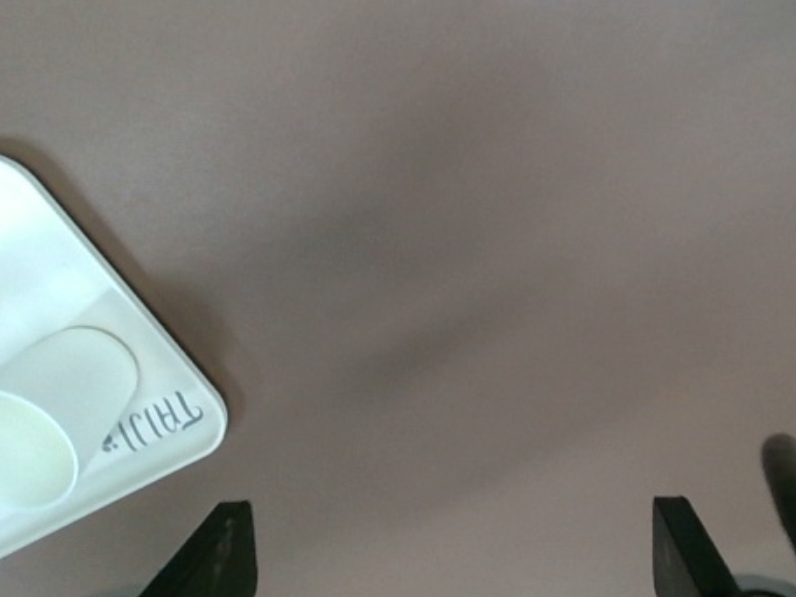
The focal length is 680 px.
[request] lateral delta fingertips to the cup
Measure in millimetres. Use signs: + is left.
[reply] +248
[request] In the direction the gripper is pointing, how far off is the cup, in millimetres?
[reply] 197
